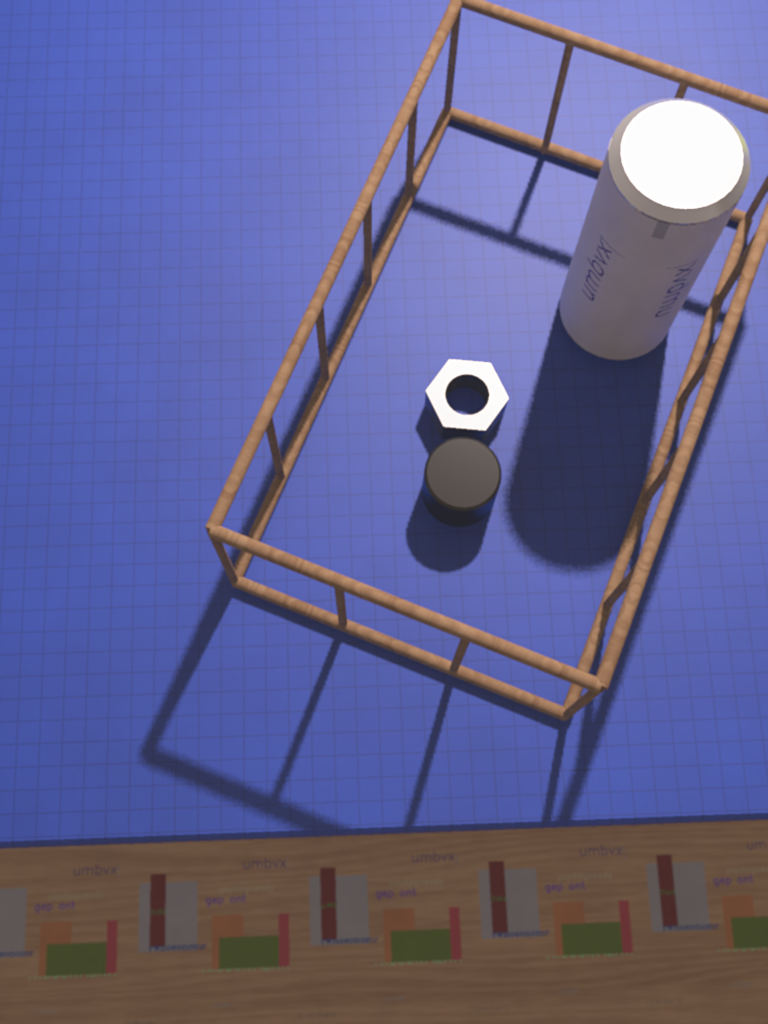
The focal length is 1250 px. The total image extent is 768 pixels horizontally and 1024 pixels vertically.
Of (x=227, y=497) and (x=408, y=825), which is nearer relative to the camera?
(x=227, y=497)

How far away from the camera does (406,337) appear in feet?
1.92

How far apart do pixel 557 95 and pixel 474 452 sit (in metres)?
0.17

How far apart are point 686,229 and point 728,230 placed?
154 millimetres

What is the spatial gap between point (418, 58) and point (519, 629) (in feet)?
0.96

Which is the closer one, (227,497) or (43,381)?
(227,497)

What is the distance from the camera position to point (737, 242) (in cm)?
59.4

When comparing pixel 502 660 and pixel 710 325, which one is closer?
pixel 502 660

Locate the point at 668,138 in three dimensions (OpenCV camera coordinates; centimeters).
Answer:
(10.5, -13.8, 46.3)

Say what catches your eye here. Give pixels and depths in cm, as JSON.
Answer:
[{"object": "cylinder", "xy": [461, 481], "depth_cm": 53.6}, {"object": "can", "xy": [651, 225], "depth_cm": 46.4}]

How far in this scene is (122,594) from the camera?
550 mm

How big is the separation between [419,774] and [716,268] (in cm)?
27.8

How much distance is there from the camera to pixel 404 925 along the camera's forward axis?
4.613 feet

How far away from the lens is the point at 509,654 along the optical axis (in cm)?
45.5

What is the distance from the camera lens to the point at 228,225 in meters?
0.60

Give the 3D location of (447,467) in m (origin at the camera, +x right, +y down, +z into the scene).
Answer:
(0.027, -0.019, 0.538)

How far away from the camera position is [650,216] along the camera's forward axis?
0.46 meters

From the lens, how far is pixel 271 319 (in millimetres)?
587
